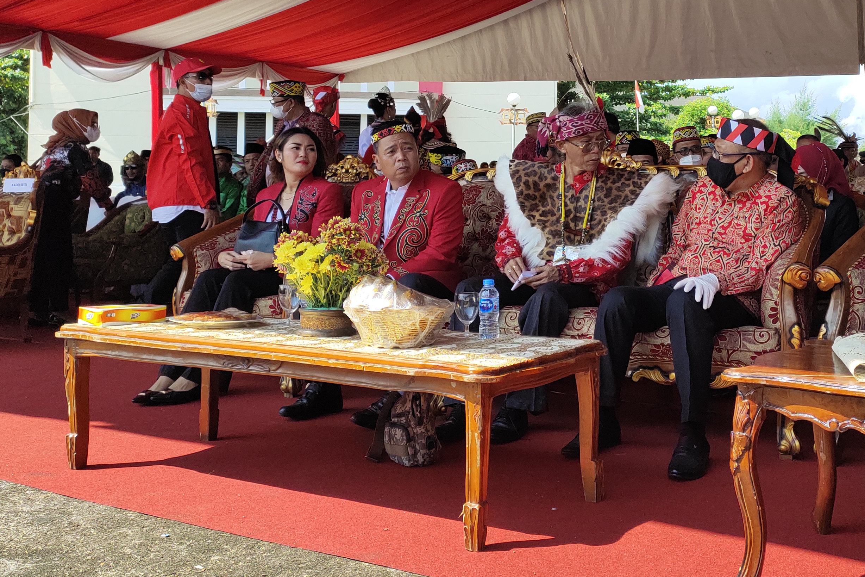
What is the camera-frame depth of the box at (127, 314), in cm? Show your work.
Edge pixels: (78, 316), (166, 313)
Actual size across the view ≈ 28.8 cm
Apparent size = √((166 - 78)² + (316 - 313)²) = 88 px
Focal length ≈ 1060 px
Depth = focal length · actual size / apparent size = 1060 · 28.8 / 88 = 346.9 cm
